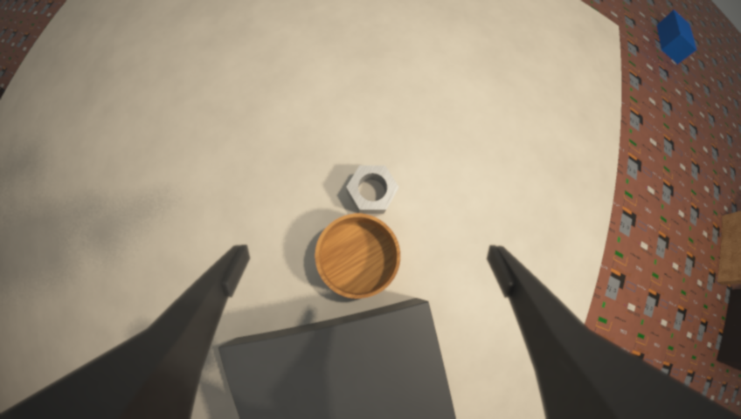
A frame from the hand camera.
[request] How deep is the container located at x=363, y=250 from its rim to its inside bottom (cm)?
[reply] 2.1
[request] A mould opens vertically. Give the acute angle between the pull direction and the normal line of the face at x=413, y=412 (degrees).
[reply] 0
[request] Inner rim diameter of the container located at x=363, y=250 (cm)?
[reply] 6.2
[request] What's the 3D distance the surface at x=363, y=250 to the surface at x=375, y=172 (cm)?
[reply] 6.8
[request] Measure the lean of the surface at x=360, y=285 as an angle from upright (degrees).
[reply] 90
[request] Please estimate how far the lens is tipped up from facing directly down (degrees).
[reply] 12
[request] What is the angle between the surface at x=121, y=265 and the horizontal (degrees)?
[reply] 0
